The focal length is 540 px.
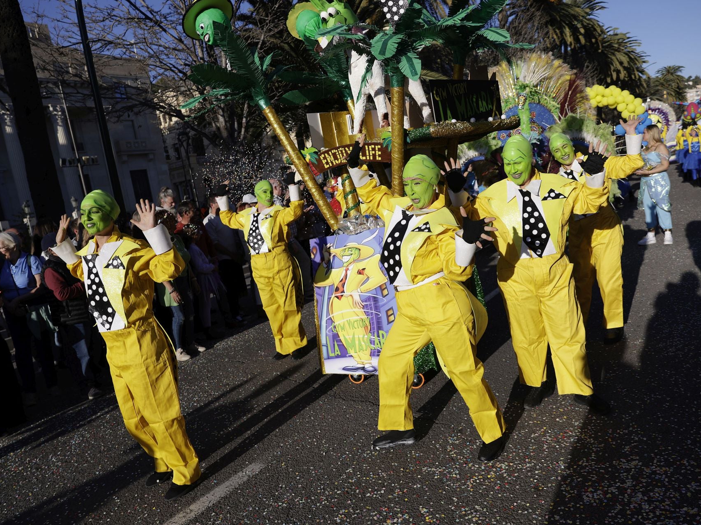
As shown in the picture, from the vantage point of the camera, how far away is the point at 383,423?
344 centimetres

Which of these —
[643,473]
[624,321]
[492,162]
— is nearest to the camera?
[643,473]

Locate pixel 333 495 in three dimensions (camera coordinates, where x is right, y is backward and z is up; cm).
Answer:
(-9, -304, -132)

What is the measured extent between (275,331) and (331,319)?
1244 millimetres

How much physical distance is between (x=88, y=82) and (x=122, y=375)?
13.8 metres

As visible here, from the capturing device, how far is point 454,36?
176 inches

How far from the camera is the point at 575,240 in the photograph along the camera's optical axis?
484 centimetres

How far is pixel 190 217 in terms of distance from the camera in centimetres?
664

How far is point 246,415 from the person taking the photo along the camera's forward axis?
437cm

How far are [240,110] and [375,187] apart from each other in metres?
12.0

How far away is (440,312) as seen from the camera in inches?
122

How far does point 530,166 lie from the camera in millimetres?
3466

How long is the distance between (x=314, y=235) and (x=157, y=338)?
6.09 m

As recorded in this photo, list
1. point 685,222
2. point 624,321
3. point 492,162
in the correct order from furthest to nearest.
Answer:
point 685,222 > point 492,162 > point 624,321

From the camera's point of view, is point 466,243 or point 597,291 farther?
point 597,291

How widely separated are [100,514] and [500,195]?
10.5ft

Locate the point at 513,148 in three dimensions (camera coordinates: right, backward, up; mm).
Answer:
(1041, -3430, 728)

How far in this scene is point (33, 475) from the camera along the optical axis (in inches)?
153

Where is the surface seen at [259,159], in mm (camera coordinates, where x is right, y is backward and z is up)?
(-2442, -14522, 2769)

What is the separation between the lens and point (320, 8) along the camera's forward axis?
5.05 metres

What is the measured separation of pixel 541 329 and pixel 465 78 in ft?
9.29

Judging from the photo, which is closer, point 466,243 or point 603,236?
point 466,243
